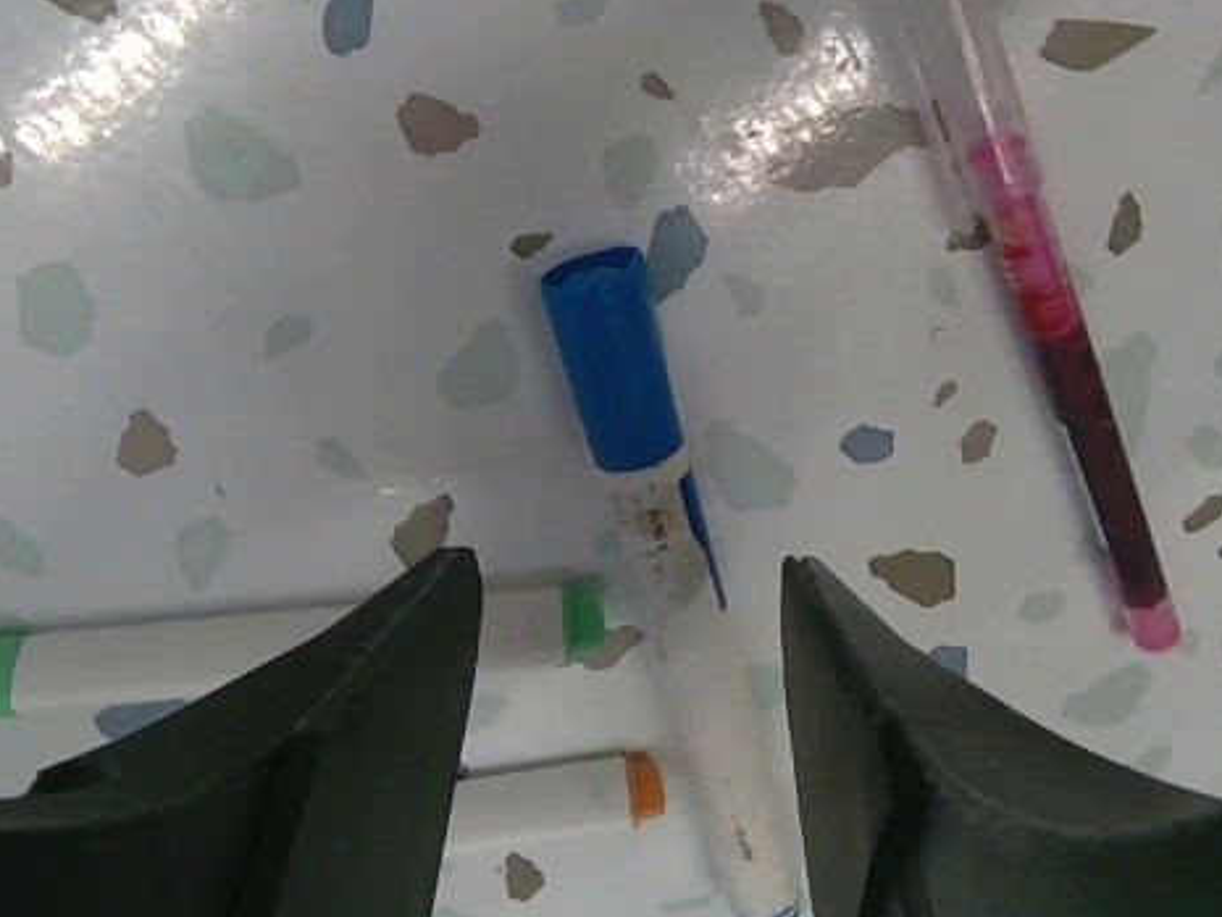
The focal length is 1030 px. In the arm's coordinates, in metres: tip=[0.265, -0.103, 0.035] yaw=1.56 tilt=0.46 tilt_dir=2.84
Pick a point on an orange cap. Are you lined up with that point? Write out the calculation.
Orange cap: pixel (647, 789)
Spot straight below the gripper: (618, 524)
Offset right in the image: about 0.006 m
Offset up in the image: about -0.063 m
Image right, in the arm's axes = (cos(yaw), sin(yaw)) = (cos(1.56), sin(1.56)) = (0.011, 1.000)
Image up, in the arm's axes = (-sin(yaw), cos(yaw)) = (-1.000, 0.011)
Move = offset right * image right + offset up * image up = 0.006 * (0.011, 1.000) + (-0.063) * (-1.000, 0.011) = (0.063, 0.005) m
Goal = tip + move = (0.265, -0.103) + (0.063, 0.005) = (0.328, -0.098) m
Length of the move = sqrt(0.063^2 + 0.005^2) = 0.063 m
Lined up (within 0.02 m)? 0.063 >= 0.02, so no
